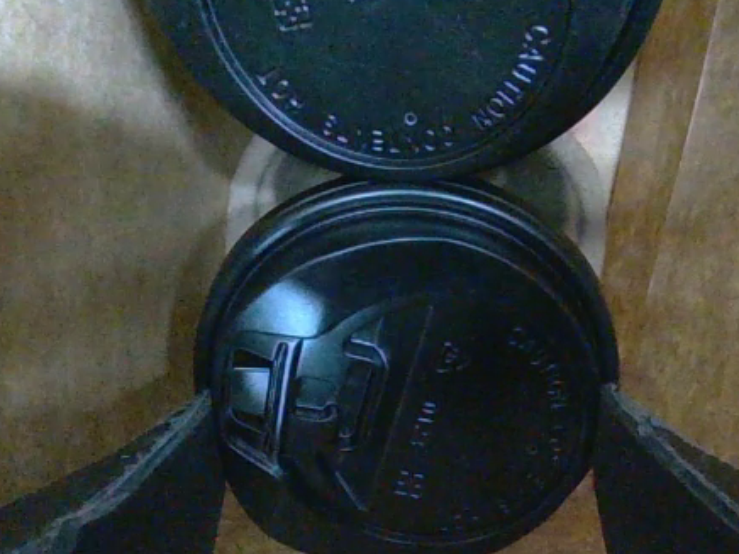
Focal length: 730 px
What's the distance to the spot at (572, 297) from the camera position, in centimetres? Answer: roughly 13.5 centimetres
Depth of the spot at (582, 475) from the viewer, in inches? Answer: roughly 4.5 inches
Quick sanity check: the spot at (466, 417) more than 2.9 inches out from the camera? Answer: yes
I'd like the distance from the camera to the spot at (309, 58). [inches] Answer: roughly 5.3 inches
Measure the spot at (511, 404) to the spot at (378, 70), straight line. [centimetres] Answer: roughly 6.6 centimetres
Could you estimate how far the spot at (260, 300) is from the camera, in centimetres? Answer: roughly 13.1 centimetres
